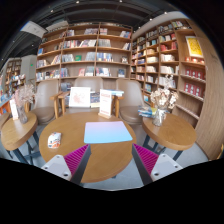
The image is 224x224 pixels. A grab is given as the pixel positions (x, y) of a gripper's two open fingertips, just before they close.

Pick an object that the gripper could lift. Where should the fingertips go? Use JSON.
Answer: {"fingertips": [[47, 141], [61, 140]]}

